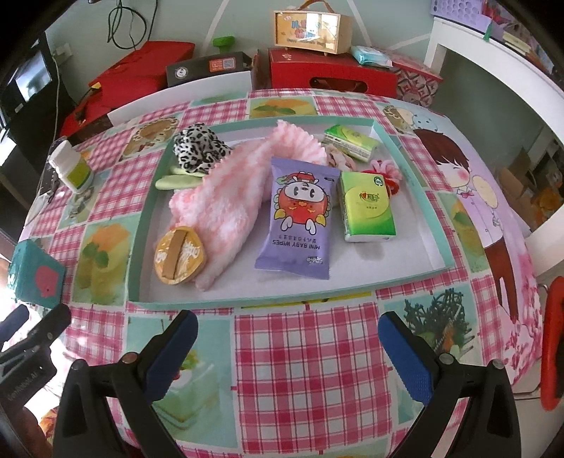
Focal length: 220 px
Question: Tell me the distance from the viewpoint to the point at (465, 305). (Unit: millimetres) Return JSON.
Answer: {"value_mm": 161}

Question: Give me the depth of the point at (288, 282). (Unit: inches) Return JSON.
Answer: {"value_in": 7.1}

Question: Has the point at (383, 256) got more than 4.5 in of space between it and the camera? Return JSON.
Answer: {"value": true}

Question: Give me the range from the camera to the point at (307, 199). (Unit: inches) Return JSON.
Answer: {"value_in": 6.8}

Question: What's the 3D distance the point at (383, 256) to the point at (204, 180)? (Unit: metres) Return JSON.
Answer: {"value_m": 0.173}

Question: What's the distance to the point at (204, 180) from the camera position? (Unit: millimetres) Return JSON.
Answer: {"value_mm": 163}

